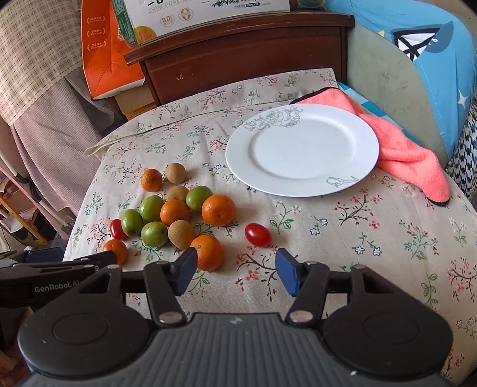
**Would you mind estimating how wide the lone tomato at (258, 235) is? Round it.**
1 in wide.

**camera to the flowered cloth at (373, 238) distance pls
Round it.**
Estimated at 7 in.

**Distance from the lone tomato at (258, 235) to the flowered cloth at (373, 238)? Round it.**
Straight line: 4 in.

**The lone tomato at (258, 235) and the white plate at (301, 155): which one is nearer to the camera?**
The lone tomato is in front.

